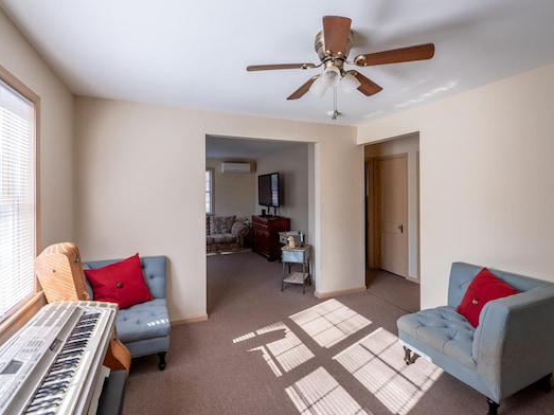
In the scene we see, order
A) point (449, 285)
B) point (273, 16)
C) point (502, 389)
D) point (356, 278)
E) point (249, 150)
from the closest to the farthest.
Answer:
point (273, 16) → point (502, 389) → point (449, 285) → point (356, 278) → point (249, 150)

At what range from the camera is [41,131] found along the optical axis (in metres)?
1.78

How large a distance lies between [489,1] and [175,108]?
267cm

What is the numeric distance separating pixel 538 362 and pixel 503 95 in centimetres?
207

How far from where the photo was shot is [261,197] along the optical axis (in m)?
6.98

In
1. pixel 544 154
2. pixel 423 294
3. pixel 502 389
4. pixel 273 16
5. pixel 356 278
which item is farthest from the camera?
pixel 356 278

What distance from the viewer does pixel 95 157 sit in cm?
257

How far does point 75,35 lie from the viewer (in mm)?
1561

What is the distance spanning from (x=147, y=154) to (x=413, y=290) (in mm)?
4130

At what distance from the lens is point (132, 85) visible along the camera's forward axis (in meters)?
2.28

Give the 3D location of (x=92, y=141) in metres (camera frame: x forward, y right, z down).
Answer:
(2.56, -1.87, -0.67)

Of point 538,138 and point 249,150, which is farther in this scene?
point 249,150

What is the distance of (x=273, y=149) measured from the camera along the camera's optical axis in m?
6.17

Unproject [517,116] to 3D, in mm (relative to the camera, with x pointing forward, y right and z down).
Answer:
(2259, 1984, -751)

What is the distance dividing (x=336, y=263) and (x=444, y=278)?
1369mm

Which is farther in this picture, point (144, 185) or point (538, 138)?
point (144, 185)

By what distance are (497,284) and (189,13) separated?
2843 millimetres

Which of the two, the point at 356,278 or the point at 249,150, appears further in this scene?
the point at 249,150

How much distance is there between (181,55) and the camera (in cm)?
182

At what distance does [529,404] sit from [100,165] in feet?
13.3

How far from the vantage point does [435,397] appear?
1.93 m

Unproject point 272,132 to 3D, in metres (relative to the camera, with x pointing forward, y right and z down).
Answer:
(3.39, -0.07, -0.97)

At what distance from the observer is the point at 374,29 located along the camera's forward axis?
1577 mm
